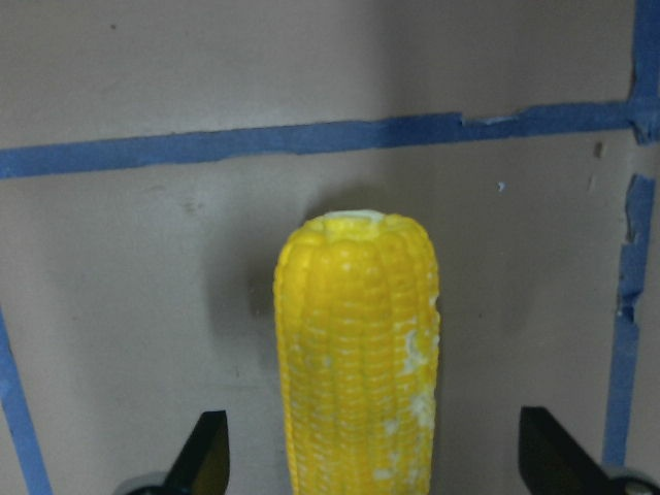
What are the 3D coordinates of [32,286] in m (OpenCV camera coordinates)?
(-0.110, 0.014, 0.174)

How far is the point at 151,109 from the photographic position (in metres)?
0.158

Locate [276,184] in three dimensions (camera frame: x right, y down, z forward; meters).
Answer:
(-0.020, -0.022, 0.165)

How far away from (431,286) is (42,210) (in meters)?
0.135

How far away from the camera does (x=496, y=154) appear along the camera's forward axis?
0.164 metres

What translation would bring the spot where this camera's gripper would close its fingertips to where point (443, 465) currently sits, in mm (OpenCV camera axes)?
(34, 33, 39)

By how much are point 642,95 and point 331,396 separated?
14.2 centimetres

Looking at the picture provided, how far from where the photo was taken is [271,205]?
167mm

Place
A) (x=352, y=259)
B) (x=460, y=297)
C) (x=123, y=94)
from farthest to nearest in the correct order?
(x=460, y=297) > (x=123, y=94) > (x=352, y=259)

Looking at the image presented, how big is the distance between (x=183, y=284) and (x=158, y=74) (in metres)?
0.072

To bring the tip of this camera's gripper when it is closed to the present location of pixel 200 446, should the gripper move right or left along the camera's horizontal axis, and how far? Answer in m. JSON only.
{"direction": "left", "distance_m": 0.047}

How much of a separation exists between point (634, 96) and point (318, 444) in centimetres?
15.3

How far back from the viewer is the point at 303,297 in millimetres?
134

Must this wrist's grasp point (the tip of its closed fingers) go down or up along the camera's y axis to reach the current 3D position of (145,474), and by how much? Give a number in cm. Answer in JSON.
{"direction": "down", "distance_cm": 3.6}

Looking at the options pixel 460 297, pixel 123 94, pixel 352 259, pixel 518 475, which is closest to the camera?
pixel 352 259

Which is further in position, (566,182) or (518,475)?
(518,475)

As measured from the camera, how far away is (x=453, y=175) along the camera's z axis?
165mm

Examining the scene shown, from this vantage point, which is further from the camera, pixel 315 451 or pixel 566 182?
pixel 566 182

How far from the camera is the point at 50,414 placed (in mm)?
189

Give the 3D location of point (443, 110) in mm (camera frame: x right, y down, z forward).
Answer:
(37, -45, 159)

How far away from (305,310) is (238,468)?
4.06 inches

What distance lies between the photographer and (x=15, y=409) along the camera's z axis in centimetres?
18.8

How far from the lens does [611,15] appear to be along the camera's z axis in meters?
0.152

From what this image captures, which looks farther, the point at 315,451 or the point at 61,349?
the point at 61,349

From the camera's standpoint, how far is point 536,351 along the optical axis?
185mm

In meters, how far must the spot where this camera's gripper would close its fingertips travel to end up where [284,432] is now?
0.049

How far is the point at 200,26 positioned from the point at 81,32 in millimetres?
38
